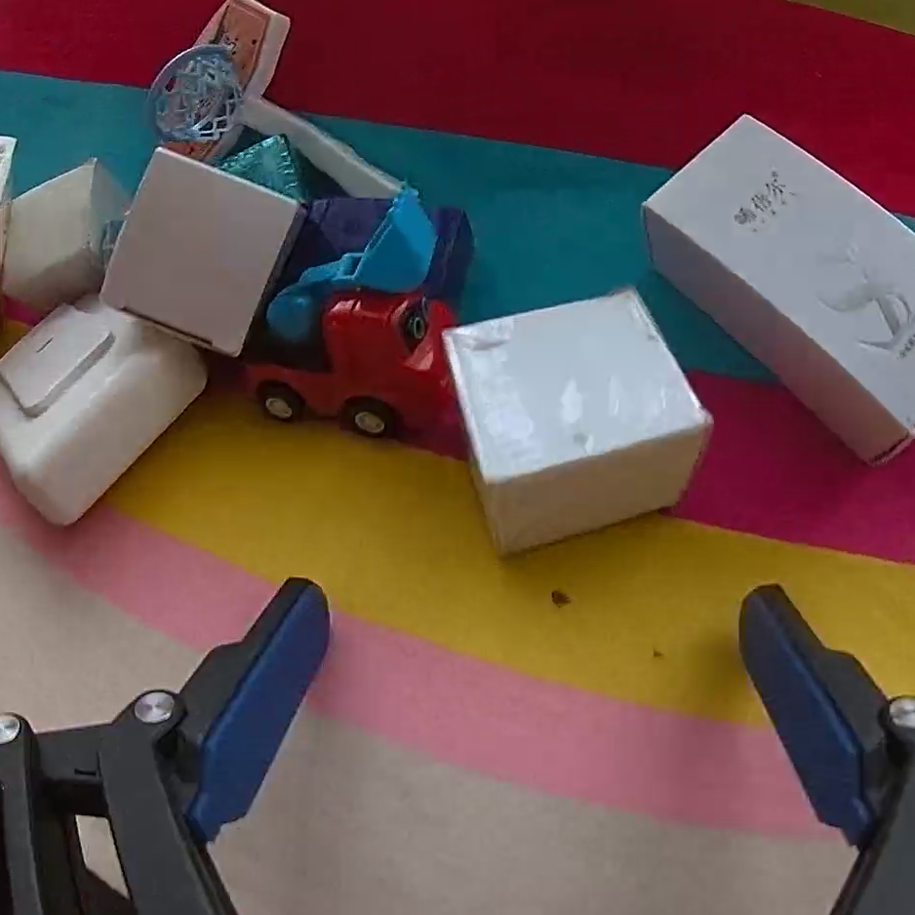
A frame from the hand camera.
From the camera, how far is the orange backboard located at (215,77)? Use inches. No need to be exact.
6
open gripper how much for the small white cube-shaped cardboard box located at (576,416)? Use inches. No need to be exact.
2
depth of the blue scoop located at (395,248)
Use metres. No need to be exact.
0.13
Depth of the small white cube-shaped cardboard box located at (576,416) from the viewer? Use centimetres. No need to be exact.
12
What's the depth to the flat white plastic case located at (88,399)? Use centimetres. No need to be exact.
13
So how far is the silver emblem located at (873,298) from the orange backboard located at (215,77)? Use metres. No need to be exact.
0.20
